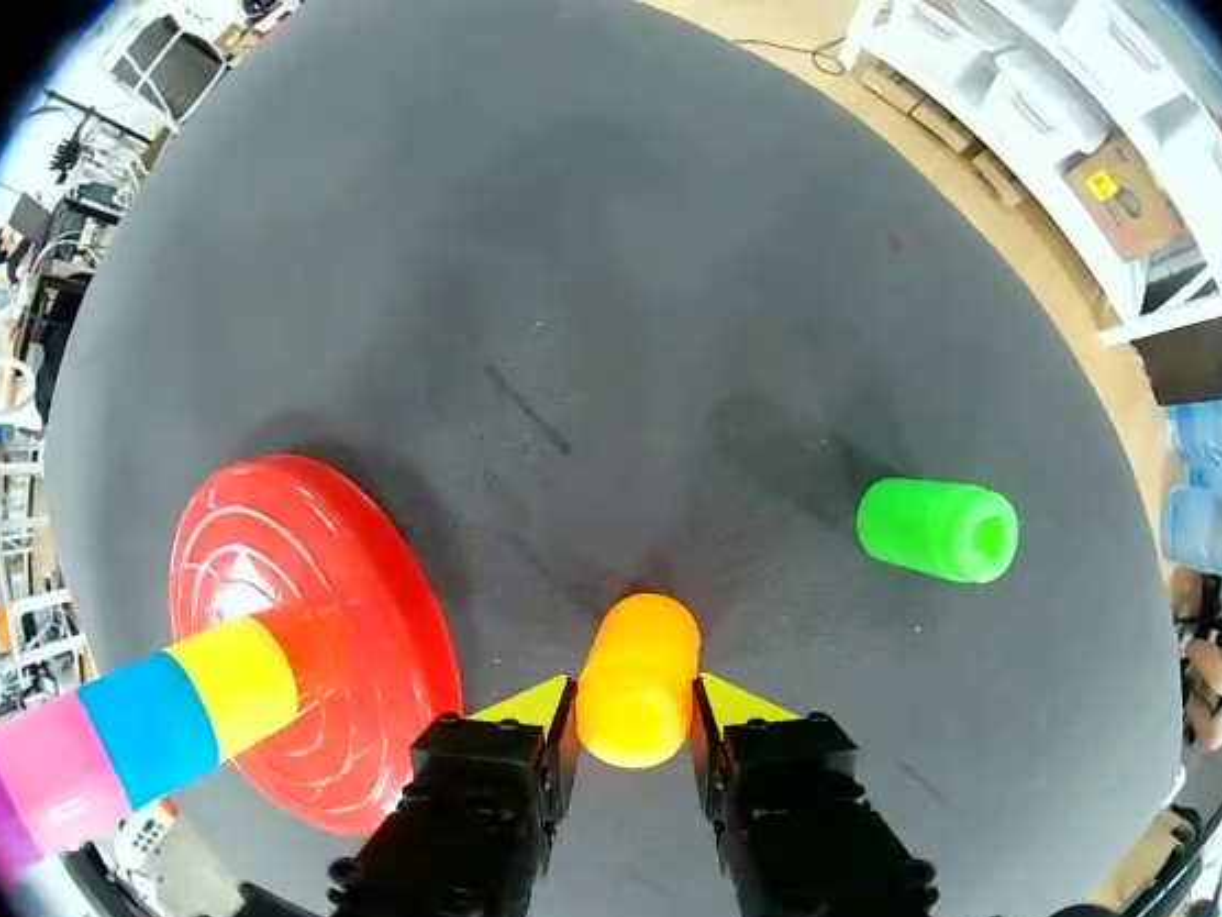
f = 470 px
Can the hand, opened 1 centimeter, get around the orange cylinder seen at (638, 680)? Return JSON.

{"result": false}

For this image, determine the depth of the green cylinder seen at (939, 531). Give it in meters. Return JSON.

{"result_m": 0.096}

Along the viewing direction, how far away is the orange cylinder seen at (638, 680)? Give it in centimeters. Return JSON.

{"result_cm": 9.5}

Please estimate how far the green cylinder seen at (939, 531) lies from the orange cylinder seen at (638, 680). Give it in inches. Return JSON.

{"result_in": 3.1}

